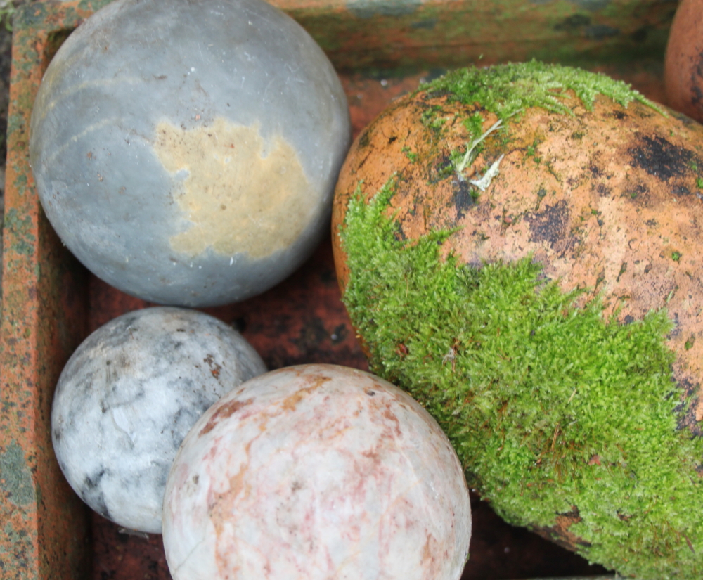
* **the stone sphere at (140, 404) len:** 7 cm
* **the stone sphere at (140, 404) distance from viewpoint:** 24 cm
